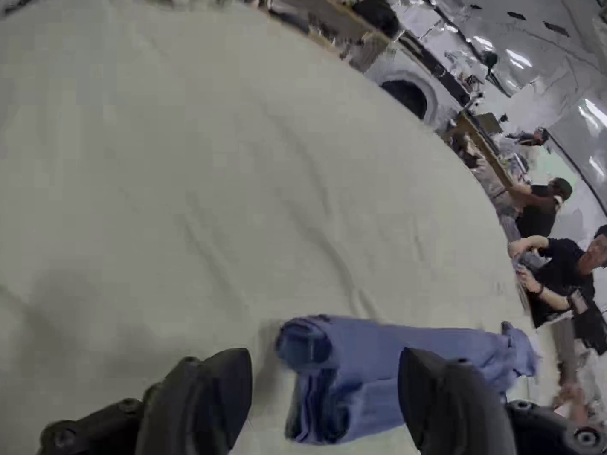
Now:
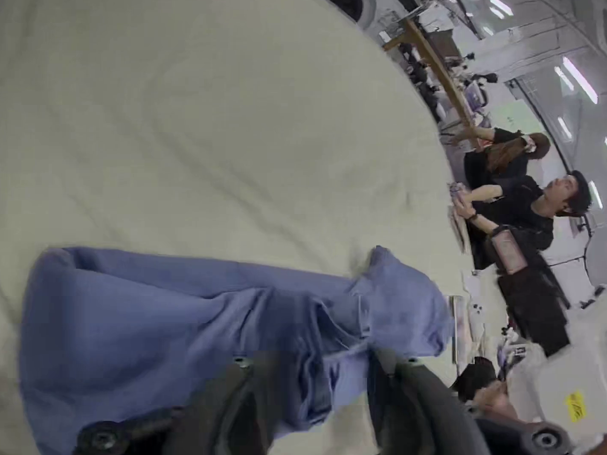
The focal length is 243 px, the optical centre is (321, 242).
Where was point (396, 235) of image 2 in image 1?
[497, 307]
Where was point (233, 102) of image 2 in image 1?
[439, 239]
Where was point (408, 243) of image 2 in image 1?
[502, 311]
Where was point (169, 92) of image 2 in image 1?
[422, 236]
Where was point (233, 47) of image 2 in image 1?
[422, 194]
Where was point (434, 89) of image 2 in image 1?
[477, 157]
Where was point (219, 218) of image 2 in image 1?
[454, 307]
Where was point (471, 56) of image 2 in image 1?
[505, 118]
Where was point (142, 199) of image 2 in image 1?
[435, 300]
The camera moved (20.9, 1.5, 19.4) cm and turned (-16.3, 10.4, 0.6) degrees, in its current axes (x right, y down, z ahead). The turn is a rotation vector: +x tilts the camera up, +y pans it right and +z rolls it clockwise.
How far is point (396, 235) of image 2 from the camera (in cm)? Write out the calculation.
Match in image 1: (497, 307)
Lens distortion: too large to triangulate
Depth ≈ 36.1 cm
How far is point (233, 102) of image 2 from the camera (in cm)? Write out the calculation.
Match in image 1: (439, 239)
Lens distortion: too large to triangulate
Depth ≈ 19.6 cm
